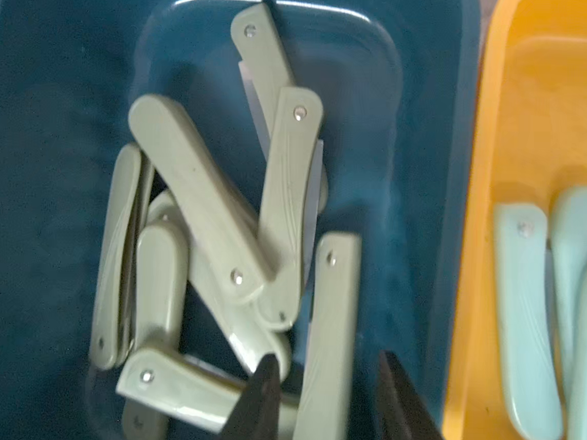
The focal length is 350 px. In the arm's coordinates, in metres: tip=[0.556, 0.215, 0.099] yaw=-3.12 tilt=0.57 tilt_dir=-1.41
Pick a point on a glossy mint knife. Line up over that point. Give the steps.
Glossy mint knife: at (163, 130)
Where the gripper would land: (341, 316)
Error right in the picture: about -0.077 m
Error up in the picture: about 0.074 m
Picture right, in the arm's axes = (cos(yaw), sin(yaw)) = (cos(-3.12), sin(-3.12)) = (-1.000, -0.022)
Picture up, in the arm's axes = (-sin(yaw), cos(yaw)) = (0.022, -1.000)
Move = error right * picture right + error up * picture up = -0.077 * (-1.000, -0.022) + 0.074 * (0.022, -1.000) = (0.079, -0.072) m
Goal = tip + move = (0.556, 0.215) + (0.079, -0.072) = (0.635, 0.143) m
Length of the move = sqrt(0.079^2 + (-0.072)^2) = 0.107 m
Lined up to begin with (within 0.02 m)? 0.107 >= 0.02, so no
